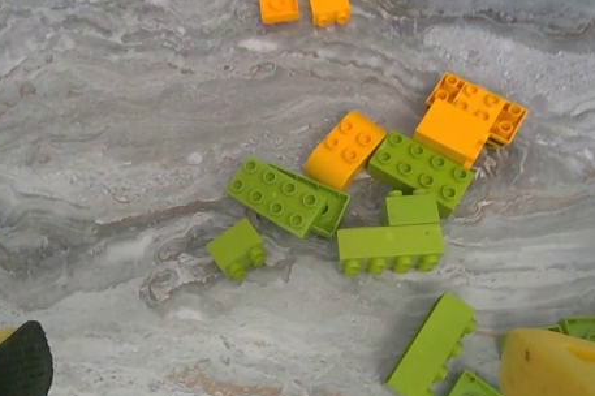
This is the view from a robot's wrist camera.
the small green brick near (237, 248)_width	3.3cm
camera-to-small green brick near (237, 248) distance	32.1cm
